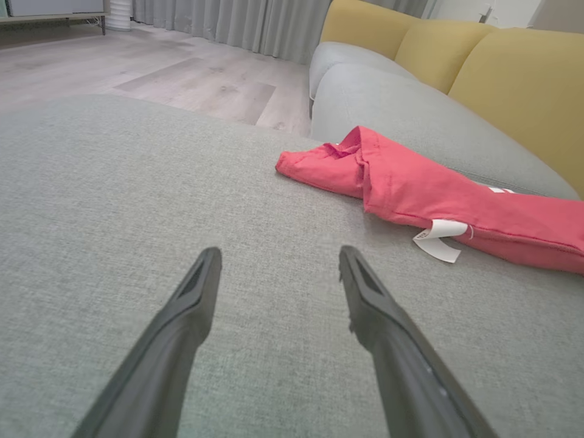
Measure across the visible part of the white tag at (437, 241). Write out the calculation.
Actual span ≈ 3.0 cm
Endpoints: (433, 256), (444, 219)
Apparent span = √((444 − 433)² + (256 − 219)²) = 39 px
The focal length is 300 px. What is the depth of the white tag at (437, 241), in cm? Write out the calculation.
Distance = focal length × actual span / apparent span = 300 × 3.0 / 39 = 23.1 cm
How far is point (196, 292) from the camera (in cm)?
8.4
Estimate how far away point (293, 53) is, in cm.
321.1
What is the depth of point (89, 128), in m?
0.287
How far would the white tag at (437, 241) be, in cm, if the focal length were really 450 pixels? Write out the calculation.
Distance = focal length × actual span / apparent span = 450 × 3.0 / 39 = 34.6 cm
